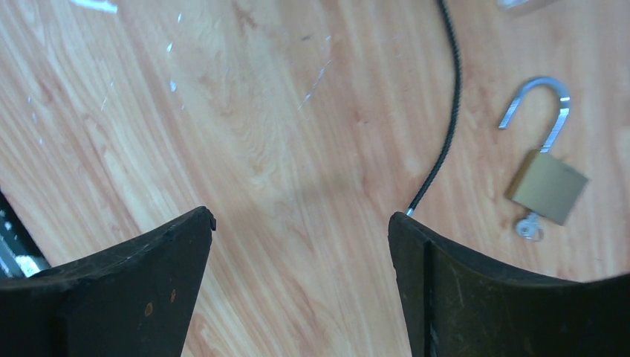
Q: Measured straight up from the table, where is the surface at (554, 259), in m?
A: Roughly 0.000 metres
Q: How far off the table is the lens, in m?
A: Roughly 0.251 metres
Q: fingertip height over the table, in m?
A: Roughly 0.110 metres
